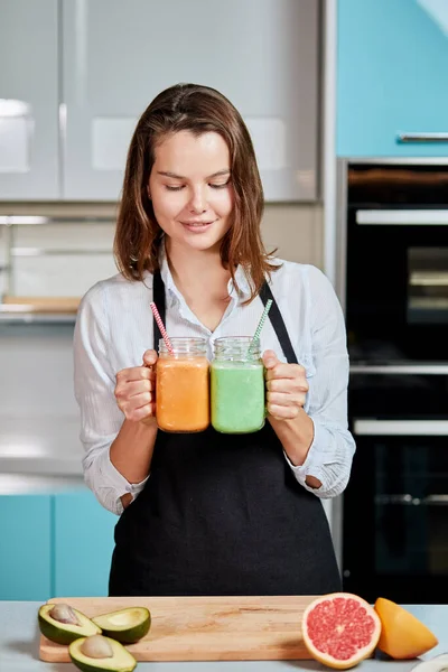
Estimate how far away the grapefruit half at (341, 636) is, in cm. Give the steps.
Opposite edges: (302, 631), (381, 631)
Actual size ≈ 10.1 cm
Apparent size = 381 - 302 = 79 px
Focal length ≈ 1380 px
Depth = focal length · actual size / apparent size = 1380 · 10.1 / 79 = 176.4 cm
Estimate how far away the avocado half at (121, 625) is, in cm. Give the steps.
Opposite edges: (101, 633), (151, 618)
Actual size ≈ 6.7 cm
Apparent size = √((151 - 101)² + (633 - 618)²) = 52 px
Depth = focal length · actual size / apparent size = 1380 · 6.7 / 52 = 177.8 cm
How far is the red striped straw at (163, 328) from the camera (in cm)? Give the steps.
Opposite edges: (151, 302), (172, 355)
Actual size ≈ 8.2 cm
Apparent size = √((172 - 151)² + (355 - 302)²) = 57 px
Depth = focal length · actual size / apparent size = 1380 · 8.2 / 57 = 198.5 cm
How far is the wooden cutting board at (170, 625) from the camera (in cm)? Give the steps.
Opposite edges: (40, 637), (302, 635)
Actual size ≈ 34.8 cm
Apparent size = √((302 - 40)² + (637 - 635)²) = 262 px
Depth = focal length · actual size / apparent size = 1380 · 34.8 / 262 = 183.3 cm
